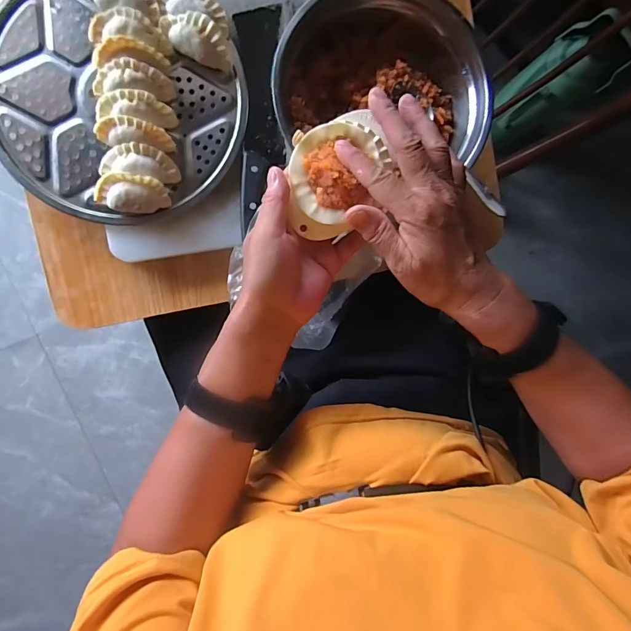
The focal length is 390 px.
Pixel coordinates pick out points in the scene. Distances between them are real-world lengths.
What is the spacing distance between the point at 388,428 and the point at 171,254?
0.998 feet

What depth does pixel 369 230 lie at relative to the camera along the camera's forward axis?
289mm

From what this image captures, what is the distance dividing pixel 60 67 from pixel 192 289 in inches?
10.38

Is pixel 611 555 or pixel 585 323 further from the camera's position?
pixel 585 323

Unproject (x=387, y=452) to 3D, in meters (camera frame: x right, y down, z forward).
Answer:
(0.060, 0.113, 0.324)

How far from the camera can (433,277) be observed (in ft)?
0.937

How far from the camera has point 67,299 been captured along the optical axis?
44.5cm

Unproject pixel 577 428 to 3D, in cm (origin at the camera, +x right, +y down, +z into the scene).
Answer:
(21.0, 9.1, 31.4)

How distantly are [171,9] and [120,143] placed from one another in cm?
14.9

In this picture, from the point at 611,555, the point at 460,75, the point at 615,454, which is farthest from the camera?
the point at 460,75

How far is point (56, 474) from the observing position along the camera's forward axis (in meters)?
0.989

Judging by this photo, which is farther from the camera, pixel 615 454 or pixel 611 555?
pixel 615 454

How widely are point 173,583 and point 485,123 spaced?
1.635 ft

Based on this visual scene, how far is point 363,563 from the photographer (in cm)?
24.1

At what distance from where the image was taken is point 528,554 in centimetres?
22.6

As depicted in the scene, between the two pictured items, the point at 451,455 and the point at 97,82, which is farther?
the point at 97,82

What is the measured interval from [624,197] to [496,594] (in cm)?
141.0

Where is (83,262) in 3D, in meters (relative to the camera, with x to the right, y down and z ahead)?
(-0.263, -0.060, 0.446)

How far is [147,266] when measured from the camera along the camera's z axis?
17.82 inches

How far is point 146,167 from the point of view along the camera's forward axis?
407mm

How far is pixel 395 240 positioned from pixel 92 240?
0.352m

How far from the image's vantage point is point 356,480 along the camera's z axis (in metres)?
0.317

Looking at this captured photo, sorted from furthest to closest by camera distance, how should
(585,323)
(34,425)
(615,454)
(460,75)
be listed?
1. (585,323)
2. (34,425)
3. (460,75)
4. (615,454)
